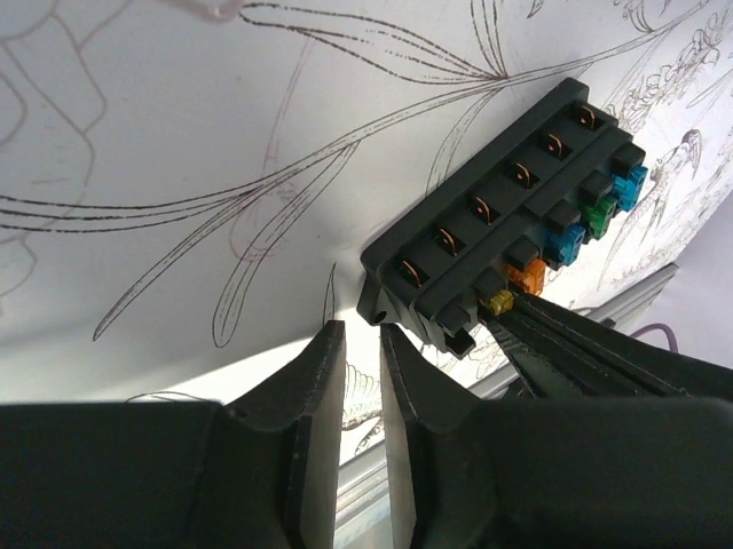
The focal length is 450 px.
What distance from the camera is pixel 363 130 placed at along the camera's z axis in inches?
4.23

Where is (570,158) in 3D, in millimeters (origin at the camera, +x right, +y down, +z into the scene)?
(64, -37, 141)

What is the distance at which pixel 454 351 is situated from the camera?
147 millimetres

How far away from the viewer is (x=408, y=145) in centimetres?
12.1

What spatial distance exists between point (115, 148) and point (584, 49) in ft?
0.469

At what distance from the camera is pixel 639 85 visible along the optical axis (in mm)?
187

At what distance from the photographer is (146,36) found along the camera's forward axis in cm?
6.8

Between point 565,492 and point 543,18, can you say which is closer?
point 565,492

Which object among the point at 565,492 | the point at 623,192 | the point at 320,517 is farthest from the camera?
the point at 623,192

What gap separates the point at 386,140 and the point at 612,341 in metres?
0.079

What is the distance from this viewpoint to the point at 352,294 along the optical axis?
14.9cm

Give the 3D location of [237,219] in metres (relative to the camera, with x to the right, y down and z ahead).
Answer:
(-0.029, -0.013, 0.101)

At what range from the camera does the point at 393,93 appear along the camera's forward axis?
0.348ft

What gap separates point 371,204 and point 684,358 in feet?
0.288

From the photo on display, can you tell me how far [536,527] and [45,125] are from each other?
3.19 inches

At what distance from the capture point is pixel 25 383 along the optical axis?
9.3cm

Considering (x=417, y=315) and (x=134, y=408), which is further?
(x=417, y=315)
